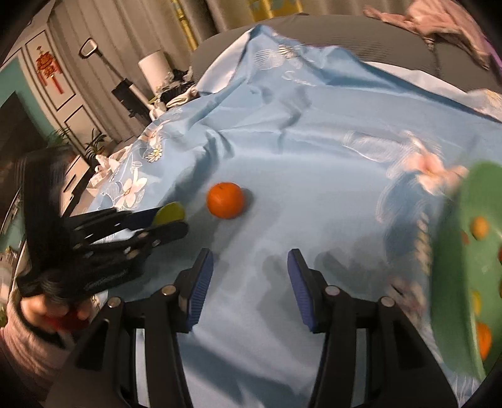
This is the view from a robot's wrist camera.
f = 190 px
Q: How much jaw opening does the orange fruit near (225, 201) require?
1) 84 mm
2) 42 mm
A: 2
